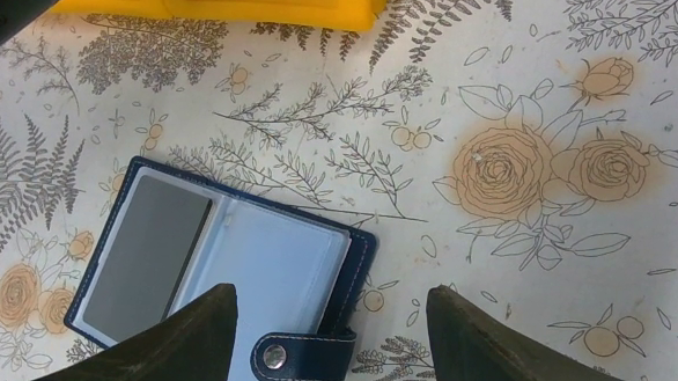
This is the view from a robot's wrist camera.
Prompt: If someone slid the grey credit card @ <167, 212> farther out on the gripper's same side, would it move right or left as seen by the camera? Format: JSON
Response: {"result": "left"}

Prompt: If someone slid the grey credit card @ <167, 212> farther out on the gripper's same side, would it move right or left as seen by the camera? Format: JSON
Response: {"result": "left"}

